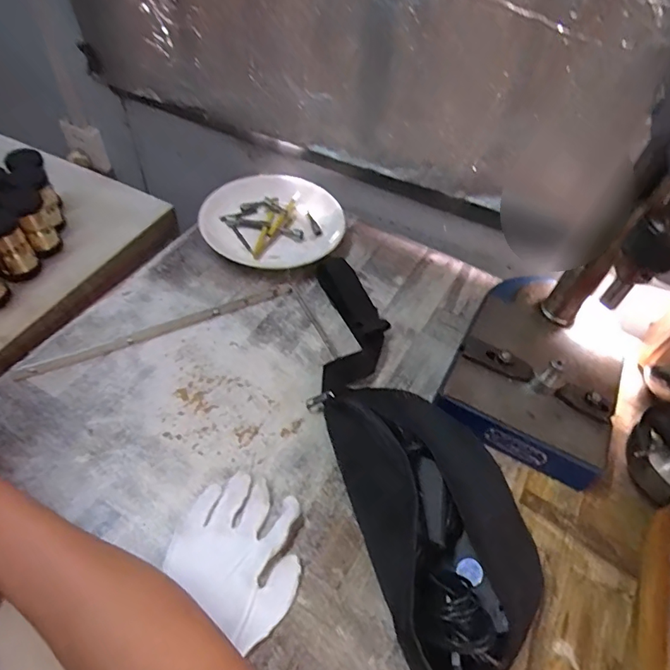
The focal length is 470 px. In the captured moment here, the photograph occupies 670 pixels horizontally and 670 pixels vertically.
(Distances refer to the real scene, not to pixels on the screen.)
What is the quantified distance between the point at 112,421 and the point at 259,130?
18.80 inches

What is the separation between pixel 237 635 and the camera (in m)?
0.384

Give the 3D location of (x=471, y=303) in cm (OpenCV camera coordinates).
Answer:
(18.8, -4.4, 65.2)

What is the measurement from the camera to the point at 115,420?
0.499 meters

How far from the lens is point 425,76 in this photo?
1.827 ft

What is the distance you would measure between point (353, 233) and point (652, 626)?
56.4 centimetres

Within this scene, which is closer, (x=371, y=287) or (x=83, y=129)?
(x=371, y=287)

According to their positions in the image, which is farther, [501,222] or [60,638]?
[501,222]

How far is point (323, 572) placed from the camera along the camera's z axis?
0.426 meters

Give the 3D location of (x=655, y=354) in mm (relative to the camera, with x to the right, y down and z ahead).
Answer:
(393, 24, 579)

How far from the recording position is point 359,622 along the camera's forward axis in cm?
40.5

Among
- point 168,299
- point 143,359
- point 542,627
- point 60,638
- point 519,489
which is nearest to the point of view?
point 60,638

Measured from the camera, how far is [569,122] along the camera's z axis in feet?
1.764

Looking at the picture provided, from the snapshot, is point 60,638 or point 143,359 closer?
point 60,638

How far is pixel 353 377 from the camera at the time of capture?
53.7cm

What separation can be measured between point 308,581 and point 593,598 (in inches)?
10.23

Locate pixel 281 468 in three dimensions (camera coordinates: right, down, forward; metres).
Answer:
(-0.054, 0.136, 0.482)

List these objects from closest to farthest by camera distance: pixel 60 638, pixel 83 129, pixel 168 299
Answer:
pixel 60 638
pixel 168 299
pixel 83 129

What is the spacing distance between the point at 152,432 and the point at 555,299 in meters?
0.486

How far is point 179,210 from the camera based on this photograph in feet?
3.108

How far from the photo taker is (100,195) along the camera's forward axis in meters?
0.696

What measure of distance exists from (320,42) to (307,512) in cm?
56.4

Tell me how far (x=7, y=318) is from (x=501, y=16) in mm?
649
